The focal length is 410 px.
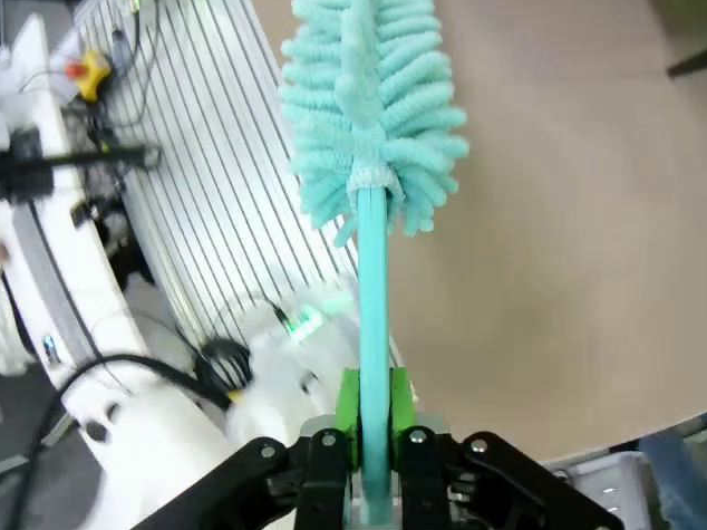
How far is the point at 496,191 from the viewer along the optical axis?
38.3 centimetres

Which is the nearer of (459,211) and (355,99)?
(355,99)

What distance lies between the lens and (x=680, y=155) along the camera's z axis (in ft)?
0.945

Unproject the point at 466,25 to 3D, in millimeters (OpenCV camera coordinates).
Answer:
(112, -234, 341)

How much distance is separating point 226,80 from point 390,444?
1.988ft

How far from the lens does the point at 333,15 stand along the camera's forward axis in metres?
0.137

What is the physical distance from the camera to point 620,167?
0.322m

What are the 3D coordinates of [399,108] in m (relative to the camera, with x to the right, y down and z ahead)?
(0.016, -0.052, 0.130)

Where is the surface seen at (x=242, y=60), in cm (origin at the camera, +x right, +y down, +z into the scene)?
(-16.7, -31.3, 55.4)

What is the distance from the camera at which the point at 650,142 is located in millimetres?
300

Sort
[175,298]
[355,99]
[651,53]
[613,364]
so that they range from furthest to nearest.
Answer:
1. [175,298]
2. [613,364]
3. [651,53]
4. [355,99]

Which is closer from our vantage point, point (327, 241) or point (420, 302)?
point (420, 302)

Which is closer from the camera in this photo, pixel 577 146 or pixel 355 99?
pixel 355 99

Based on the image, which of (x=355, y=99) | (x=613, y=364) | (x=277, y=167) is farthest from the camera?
(x=277, y=167)

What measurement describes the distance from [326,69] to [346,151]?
0.111 ft

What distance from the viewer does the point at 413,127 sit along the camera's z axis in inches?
5.27

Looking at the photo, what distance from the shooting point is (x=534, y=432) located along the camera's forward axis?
438 mm

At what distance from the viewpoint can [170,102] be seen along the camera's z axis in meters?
0.622

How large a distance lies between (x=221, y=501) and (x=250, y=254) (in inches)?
24.11

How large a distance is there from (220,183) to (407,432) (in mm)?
617

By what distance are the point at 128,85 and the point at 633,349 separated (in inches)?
35.31

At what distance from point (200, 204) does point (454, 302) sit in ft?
1.531

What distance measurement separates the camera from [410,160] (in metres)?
0.131
